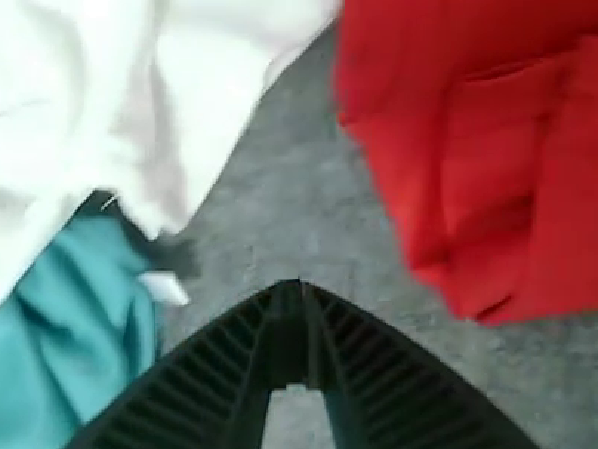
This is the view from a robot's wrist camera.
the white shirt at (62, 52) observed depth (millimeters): 181
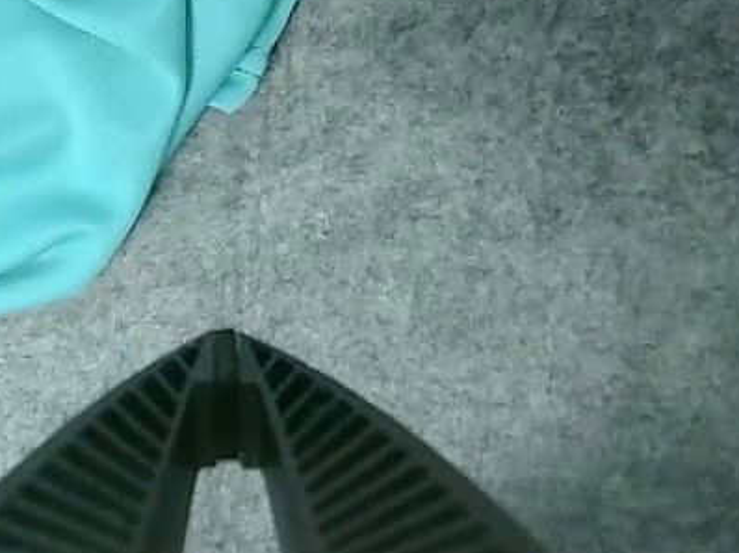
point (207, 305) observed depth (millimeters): 228
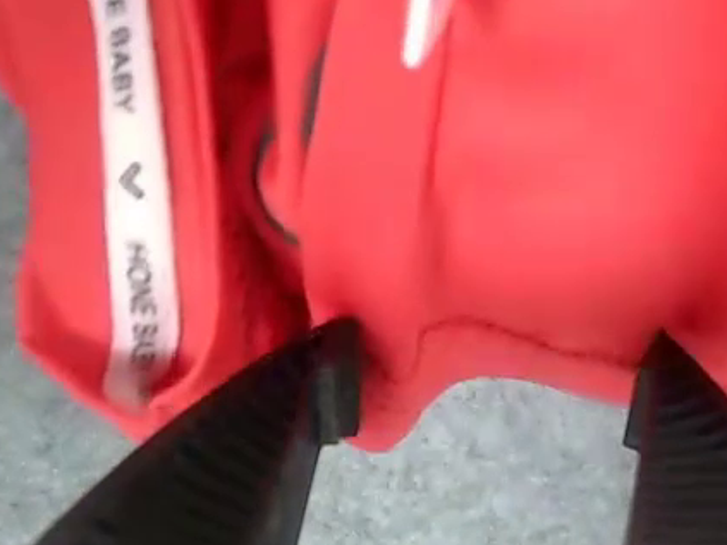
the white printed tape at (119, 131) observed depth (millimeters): 130
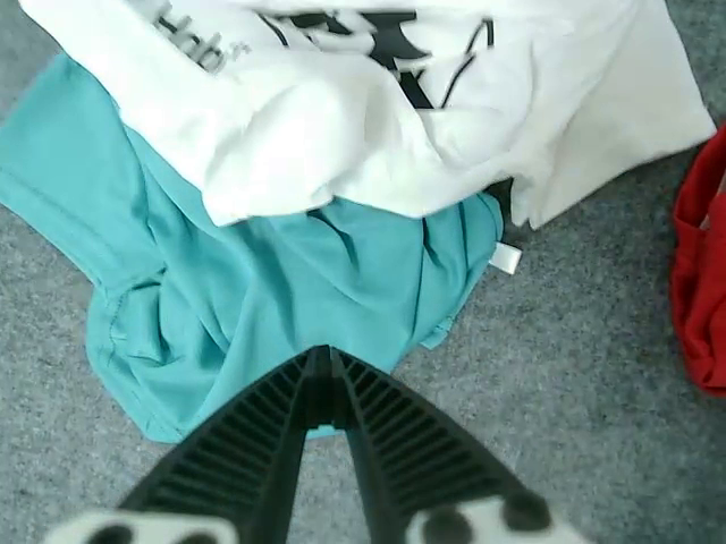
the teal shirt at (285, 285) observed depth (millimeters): 243
